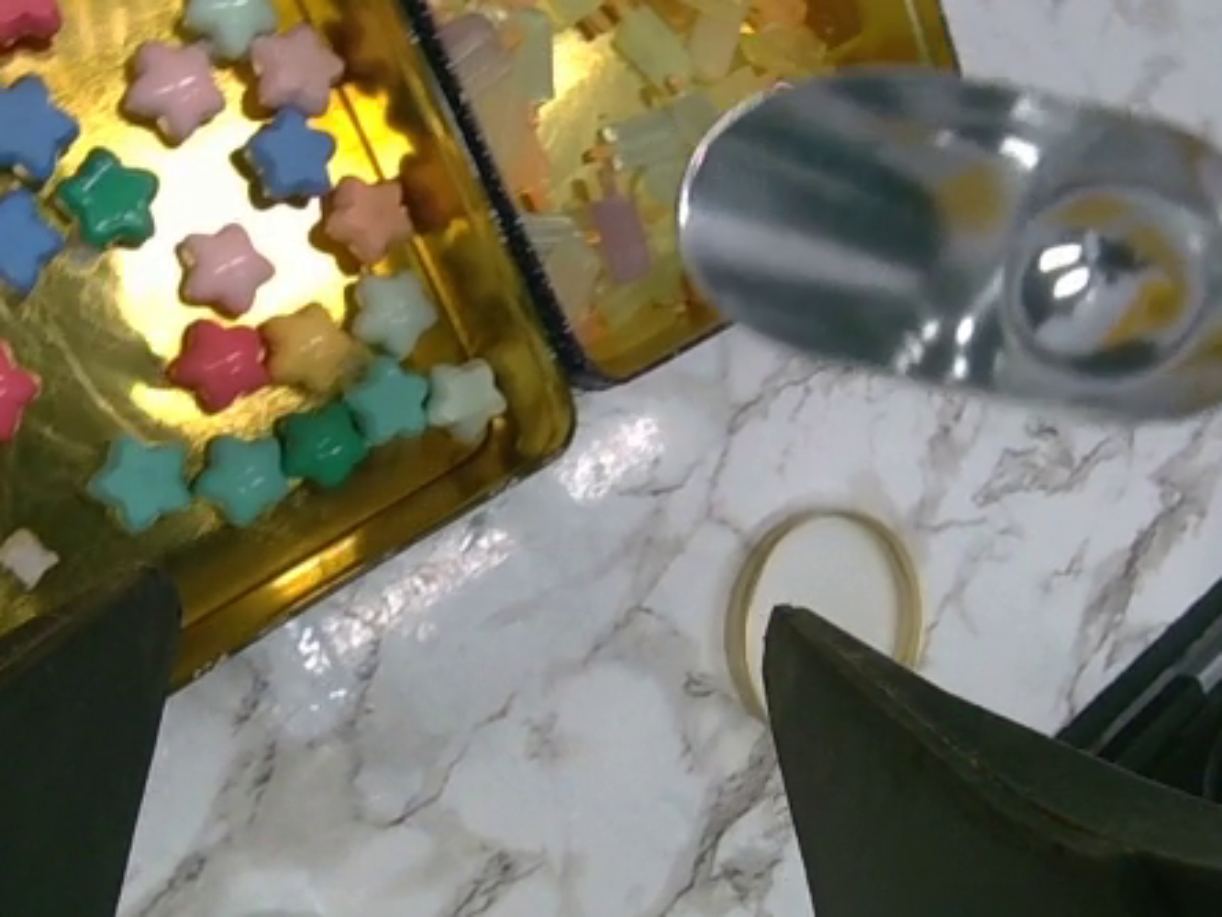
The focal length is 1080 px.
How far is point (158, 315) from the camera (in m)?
0.27
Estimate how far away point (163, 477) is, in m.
0.27
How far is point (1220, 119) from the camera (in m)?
0.49
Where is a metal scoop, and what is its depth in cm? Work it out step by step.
Pixel: (942, 229)
Opposite edges: (1011, 394), (1069, 102)
Size in pixels = sqrt((1069 - 1011)^2 + (394 - 102)^2) = 298 px
Real size: about 5.7 cm
Depth = focal length * real size / size in pixels = 1080 * 5.7 / 298 = 20.7 cm
